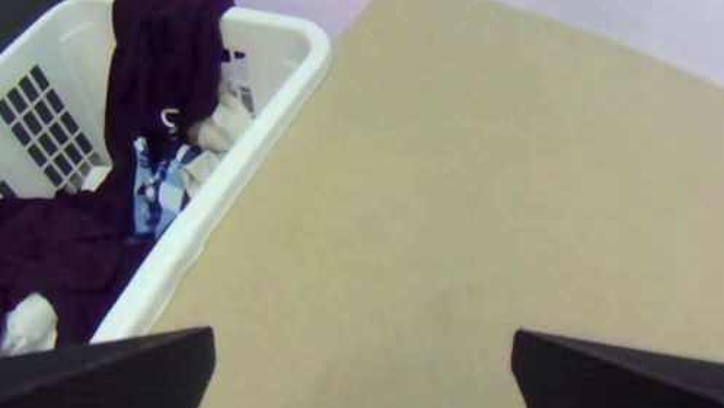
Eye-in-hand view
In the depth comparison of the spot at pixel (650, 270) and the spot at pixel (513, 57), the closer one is the spot at pixel (650, 270).
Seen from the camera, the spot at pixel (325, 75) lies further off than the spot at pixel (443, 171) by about 0.058 m.
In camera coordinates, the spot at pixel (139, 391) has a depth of 0.074 m.
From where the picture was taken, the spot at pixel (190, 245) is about 0.304 m away.
